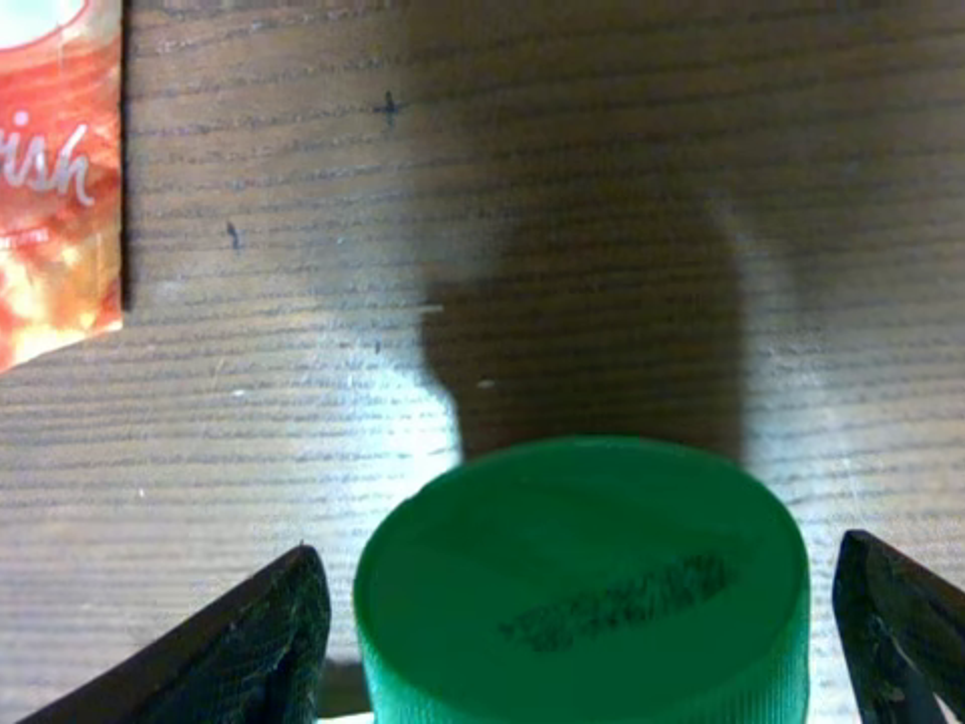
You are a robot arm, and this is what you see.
From the wrist cam's point of view, where is the green-lidded bottle relative to the gripper's aim, horizontally and vertically?
2 mm right / 11 mm up
